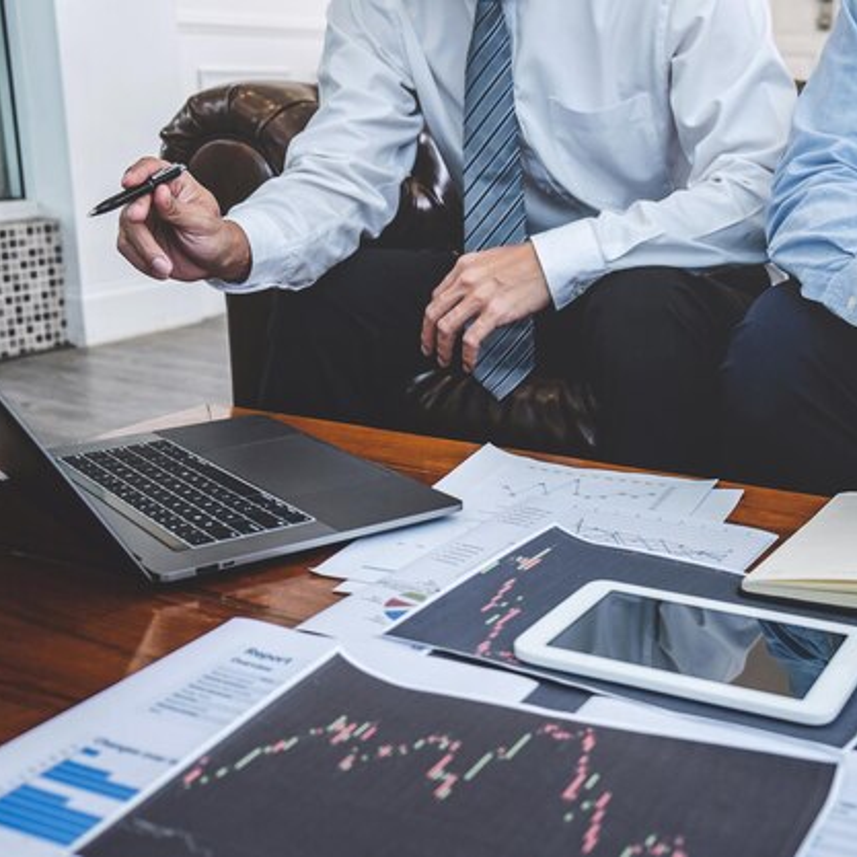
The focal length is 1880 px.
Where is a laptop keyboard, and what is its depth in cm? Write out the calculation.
Location: (185, 492)
Edges: (64, 457), (307, 523)
Size in pixels = sqrt((307 - 64)^2 + (523 - 457)^2) = 252 px
Real size: about 16.9 cm
Distance from the camera = focal length * real size / size in pixels = 1880 * 16.9 / 252 = 126.1 cm
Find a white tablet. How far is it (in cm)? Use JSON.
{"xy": [703, 650], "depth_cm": 103.5}
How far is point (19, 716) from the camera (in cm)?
97.9
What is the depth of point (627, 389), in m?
1.623
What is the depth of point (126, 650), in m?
1.051
